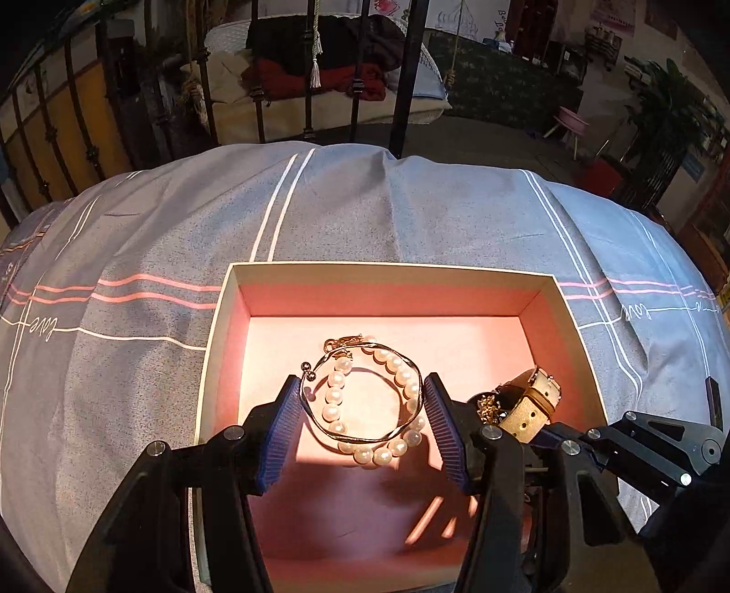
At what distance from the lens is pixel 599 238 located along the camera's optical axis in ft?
0.847

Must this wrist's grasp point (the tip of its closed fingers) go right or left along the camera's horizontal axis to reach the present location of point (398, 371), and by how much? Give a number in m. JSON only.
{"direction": "right", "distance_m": 0.020}

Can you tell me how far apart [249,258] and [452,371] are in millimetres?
159

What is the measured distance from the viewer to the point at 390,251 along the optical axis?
0.207 metres

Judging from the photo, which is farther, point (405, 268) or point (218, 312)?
point (405, 268)

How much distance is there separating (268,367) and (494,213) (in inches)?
9.75

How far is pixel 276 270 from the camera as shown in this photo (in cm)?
13.8

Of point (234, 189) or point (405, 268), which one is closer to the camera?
point (405, 268)

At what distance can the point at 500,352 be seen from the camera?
0.175m

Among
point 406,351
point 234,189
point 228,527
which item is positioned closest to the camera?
point 228,527

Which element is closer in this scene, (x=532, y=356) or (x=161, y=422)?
(x=161, y=422)

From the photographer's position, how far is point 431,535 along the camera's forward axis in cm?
10.9

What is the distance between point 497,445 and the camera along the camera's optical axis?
0.069 m

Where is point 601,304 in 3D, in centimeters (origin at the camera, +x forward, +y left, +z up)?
(20.6, -23.6, 0.3)

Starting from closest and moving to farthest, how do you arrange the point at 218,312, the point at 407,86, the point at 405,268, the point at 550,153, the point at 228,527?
the point at 228,527 → the point at 218,312 → the point at 405,268 → the point at 407,86 → the point at 550,153

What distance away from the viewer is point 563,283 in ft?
0.700

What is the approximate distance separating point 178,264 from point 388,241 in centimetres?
16.0

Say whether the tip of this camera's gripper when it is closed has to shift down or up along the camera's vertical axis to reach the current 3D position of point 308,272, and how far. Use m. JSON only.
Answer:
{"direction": "up", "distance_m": 0.053}

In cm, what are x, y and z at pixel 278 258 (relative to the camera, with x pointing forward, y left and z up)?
(19.4, 6.2, 3.5)

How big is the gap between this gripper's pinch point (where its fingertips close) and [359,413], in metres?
0.027

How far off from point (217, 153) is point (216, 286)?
19.0cm

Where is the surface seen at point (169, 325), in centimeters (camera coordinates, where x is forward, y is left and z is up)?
(14.9, 12.7, -1.1)

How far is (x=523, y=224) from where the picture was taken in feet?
0.820

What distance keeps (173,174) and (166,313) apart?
0.623 ft

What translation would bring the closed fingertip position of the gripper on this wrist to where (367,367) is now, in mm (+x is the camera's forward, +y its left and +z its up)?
(30, -2, 0)

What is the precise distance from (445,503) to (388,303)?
12.2cm

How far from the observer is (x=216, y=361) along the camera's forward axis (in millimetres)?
112
